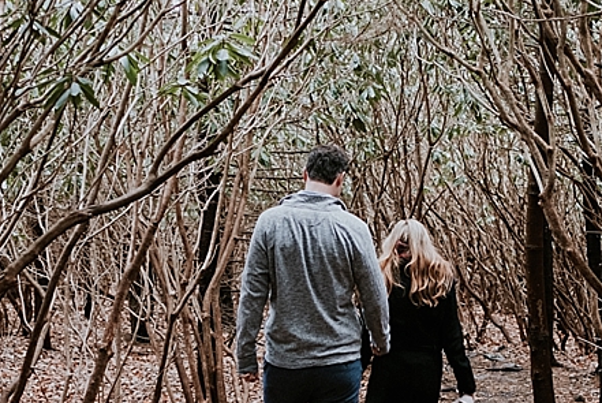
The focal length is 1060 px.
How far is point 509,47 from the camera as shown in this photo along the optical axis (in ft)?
22.4

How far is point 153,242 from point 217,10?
1.89 metres

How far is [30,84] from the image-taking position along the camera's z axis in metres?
4.24

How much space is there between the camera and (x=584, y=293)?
11.5 meters

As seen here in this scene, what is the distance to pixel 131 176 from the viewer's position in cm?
623

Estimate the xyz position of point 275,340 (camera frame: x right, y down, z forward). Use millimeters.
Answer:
(-122, 656, 4955)

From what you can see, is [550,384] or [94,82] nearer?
[94,82]

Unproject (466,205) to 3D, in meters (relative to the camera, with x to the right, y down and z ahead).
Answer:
(2.38, 0.06, 15.18)

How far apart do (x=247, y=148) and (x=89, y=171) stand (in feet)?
4.10

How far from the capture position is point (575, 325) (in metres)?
12.7

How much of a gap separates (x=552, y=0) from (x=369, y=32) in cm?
347

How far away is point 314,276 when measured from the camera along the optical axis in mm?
4983

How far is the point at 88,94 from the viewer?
3837mm

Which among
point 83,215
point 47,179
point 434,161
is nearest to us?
point 83,215

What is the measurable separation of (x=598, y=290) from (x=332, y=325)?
135 cm

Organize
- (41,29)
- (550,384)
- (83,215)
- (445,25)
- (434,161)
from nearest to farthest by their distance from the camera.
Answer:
(83,215), (41,29), (550,384), (445,25), (434,161)

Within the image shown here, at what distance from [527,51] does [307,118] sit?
3.52 metres

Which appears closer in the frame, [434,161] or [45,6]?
[45,6]

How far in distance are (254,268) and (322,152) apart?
0.67 meters

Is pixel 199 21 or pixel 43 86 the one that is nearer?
pixel 43 86

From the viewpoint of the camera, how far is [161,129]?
22.2 ft

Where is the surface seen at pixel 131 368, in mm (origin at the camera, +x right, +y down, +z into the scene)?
(-2026, 1999, 12665)

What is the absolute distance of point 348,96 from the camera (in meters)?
8.84
